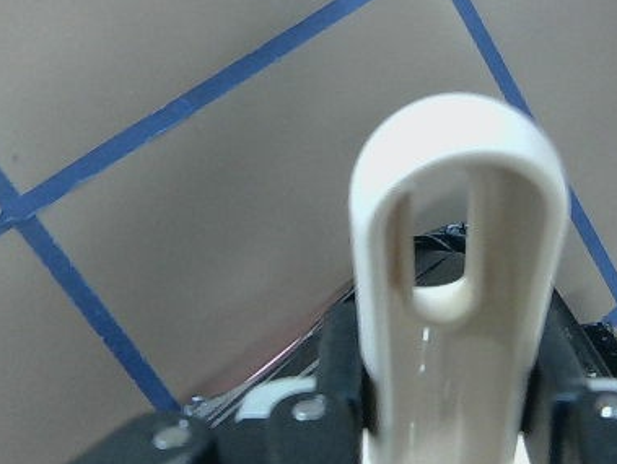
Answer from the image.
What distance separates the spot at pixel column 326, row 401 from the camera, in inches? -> 4.5
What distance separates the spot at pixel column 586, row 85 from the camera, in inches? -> 17.4
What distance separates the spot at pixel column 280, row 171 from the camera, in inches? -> 15.7
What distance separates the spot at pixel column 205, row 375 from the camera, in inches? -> 15.6
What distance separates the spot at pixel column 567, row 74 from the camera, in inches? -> 17.2
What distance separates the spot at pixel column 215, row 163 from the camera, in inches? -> 15.3
